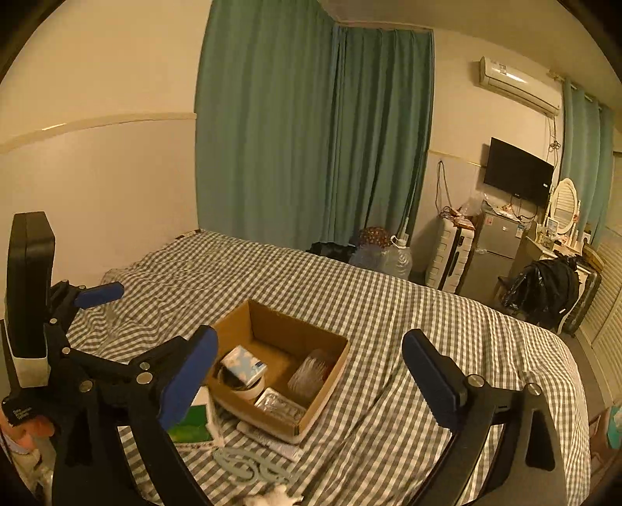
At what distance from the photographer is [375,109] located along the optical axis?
1.87m

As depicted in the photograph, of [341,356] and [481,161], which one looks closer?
[341,356]

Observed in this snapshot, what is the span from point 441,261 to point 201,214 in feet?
5.56

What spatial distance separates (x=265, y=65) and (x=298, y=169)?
33.39 inches

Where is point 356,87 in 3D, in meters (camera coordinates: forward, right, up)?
(1.848, 0.439, 1.685)

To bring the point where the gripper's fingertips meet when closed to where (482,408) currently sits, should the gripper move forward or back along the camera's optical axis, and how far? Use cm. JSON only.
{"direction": "back", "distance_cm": 7.8}

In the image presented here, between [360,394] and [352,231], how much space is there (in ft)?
7.22

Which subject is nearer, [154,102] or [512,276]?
[154,102]

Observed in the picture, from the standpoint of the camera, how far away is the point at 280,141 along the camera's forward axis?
140.2cm

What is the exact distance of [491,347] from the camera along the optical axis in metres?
0.42

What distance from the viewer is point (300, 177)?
1.80 meters

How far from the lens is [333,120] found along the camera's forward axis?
201.0 cm

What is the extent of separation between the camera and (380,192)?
7.305 feet

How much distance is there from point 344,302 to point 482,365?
38.4cm

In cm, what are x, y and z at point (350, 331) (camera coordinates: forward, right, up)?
(52.9, 9.0, -15.9)

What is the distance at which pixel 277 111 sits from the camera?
4.162 ft

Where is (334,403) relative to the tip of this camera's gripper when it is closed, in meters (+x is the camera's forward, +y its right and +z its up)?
(0.243, 0.041, -0.215)

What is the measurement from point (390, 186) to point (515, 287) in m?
1.54

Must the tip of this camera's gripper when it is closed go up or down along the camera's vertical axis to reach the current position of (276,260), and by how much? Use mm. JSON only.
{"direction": "up", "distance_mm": 39}

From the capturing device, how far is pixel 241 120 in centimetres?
103.0

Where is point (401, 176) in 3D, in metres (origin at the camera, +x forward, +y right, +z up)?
(2.057, 0.855, 0.799)

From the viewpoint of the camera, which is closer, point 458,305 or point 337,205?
point 458,305

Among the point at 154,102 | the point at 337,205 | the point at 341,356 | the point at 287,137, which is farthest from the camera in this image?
the point at 337,205

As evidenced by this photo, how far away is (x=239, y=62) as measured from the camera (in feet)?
2.73

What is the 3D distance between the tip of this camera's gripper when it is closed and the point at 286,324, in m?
0.33

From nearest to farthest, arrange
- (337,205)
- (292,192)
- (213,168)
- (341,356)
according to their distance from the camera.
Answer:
1. (341,356)
2. (213,168)
3. (292,192)
4. (337,205)

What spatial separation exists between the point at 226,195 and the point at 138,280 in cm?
70.9
